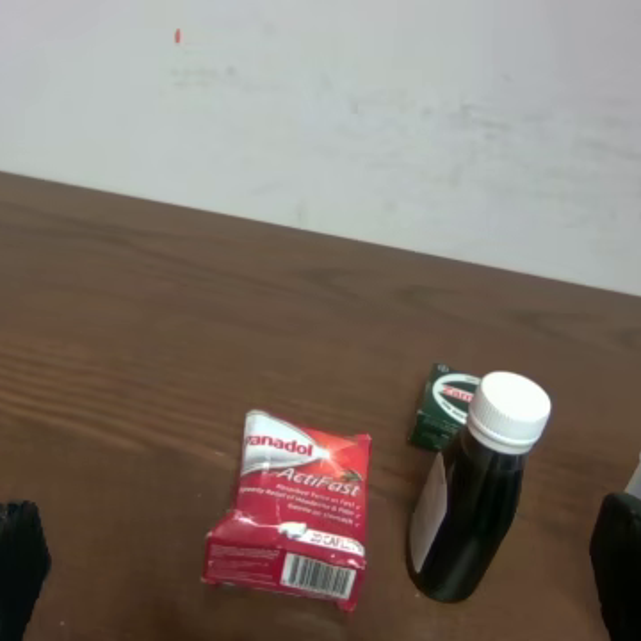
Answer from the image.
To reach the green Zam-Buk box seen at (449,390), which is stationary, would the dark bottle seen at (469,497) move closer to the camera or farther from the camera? Farther
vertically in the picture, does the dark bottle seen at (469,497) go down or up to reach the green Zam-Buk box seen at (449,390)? Up
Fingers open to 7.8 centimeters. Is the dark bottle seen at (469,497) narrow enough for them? Yes
